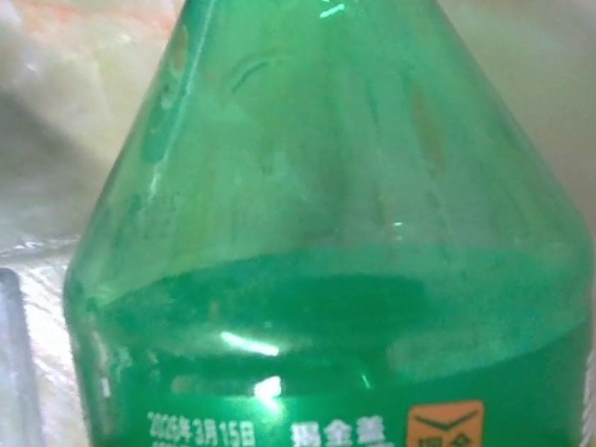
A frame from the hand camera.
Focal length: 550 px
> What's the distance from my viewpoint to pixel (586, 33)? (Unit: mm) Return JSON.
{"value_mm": 102}
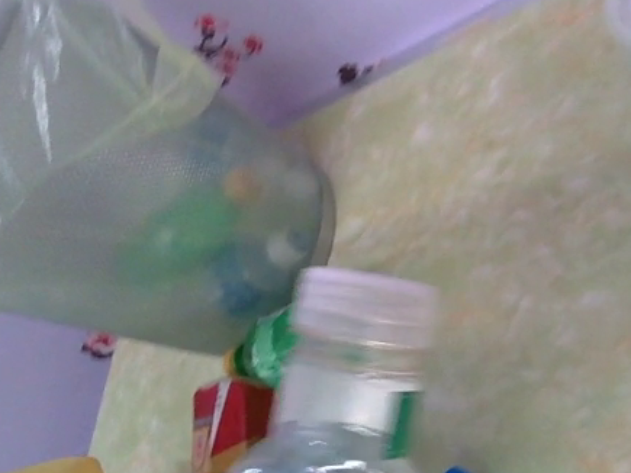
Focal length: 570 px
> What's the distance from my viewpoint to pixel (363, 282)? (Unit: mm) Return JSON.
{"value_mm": 156}
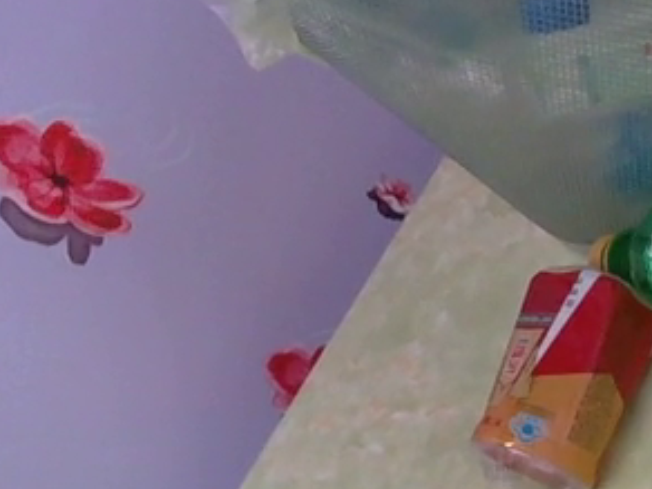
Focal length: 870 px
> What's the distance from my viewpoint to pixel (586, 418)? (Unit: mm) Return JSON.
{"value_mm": 365}
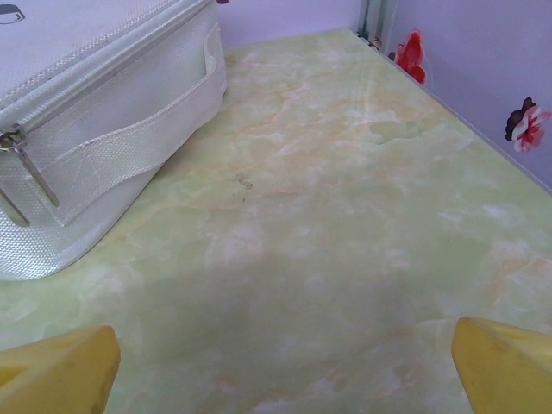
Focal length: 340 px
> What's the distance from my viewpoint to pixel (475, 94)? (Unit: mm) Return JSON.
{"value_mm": 335}
